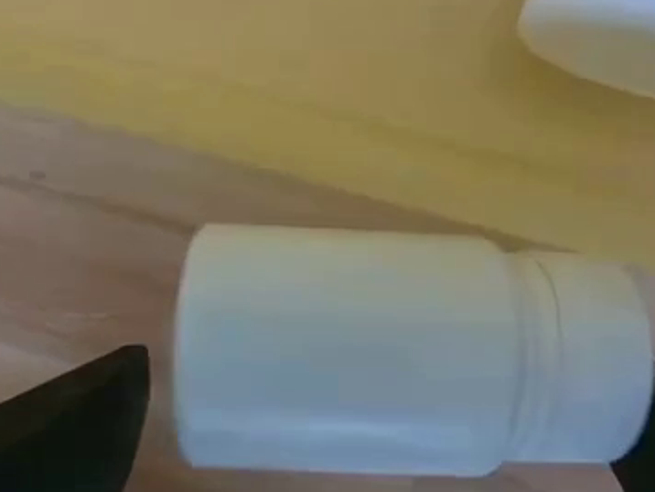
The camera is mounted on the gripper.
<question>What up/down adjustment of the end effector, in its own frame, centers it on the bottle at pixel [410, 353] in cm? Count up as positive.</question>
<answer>+1.5</answer>
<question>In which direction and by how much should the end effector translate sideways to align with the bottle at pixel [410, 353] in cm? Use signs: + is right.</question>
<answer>+0.3</answer>
